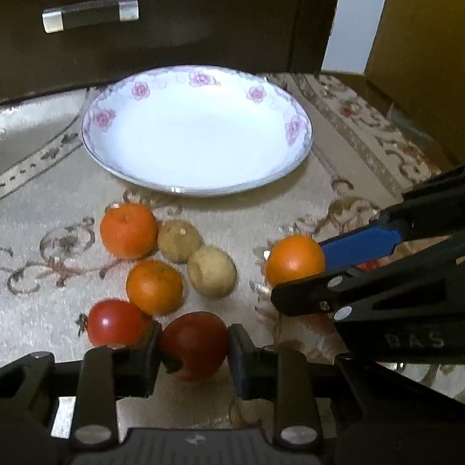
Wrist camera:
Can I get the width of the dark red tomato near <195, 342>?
Roughly 26 mm.

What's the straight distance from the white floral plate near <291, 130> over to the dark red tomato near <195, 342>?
That's roughly 202 mm.

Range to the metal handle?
Looks like 255 mm.

